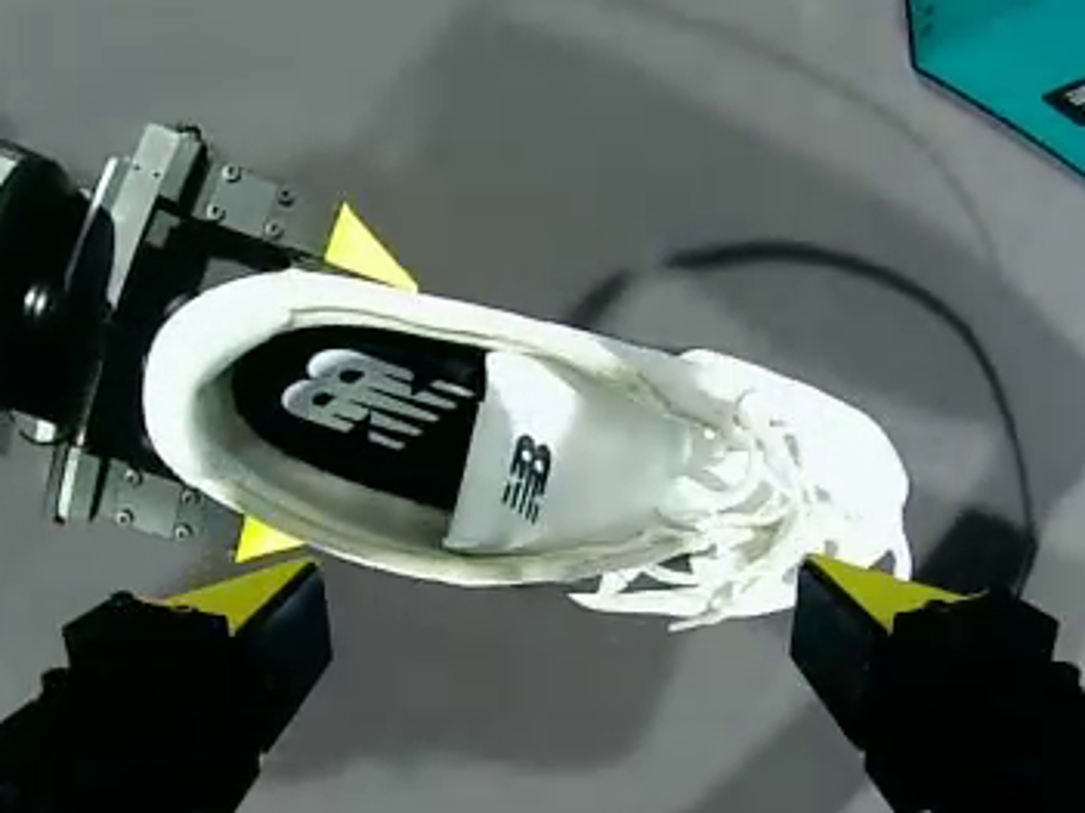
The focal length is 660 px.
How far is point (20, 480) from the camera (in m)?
0.20
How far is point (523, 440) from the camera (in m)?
0.16
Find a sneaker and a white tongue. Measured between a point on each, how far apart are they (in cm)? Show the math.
Sneaker: at (434, 440), depth: about 21.8 cm
White tongue: at (570, 465), depth: about 16.9 cm
Offset across the image: about 4.6 cm
Depth offset = 21.8 - 16.9 = 4.9 cm
Distance = sqrt(offset across the image^2 + depth offset^2) = sqrt(4.6^2 + 4.9^2) = 6.7 cm
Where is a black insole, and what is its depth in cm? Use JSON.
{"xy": [372, 409], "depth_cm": 21.1}
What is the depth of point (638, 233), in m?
0.28
